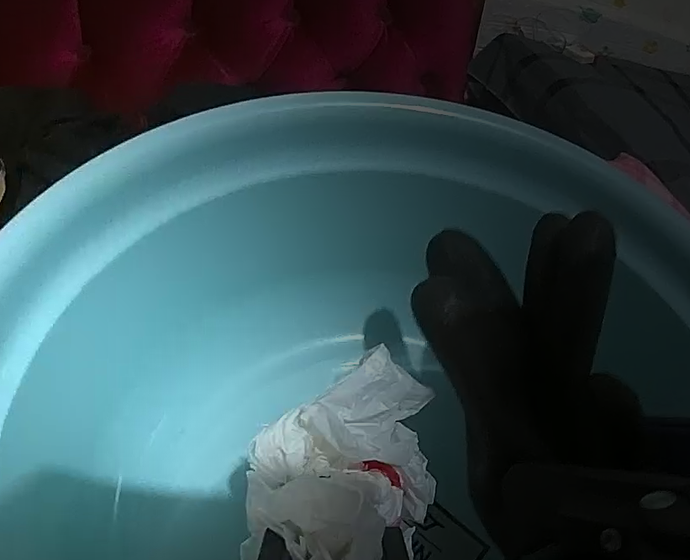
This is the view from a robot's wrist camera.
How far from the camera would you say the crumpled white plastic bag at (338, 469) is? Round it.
That's 0.12 metres.
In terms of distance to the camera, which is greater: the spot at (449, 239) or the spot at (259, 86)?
the spot at (259, 86)
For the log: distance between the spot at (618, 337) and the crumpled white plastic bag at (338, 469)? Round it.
Close to 0.13 metres.
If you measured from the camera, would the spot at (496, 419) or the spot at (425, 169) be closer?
Closer: the spot at (496, 419)
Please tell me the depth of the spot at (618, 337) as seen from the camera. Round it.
The spot at (618, 337) sits about 0.19 metres away.
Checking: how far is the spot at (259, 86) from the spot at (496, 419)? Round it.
~0.87 metres
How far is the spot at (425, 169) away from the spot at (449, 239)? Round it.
Looks like 0.04 metres.
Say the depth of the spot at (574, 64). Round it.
Estimated at 1.09 metres.
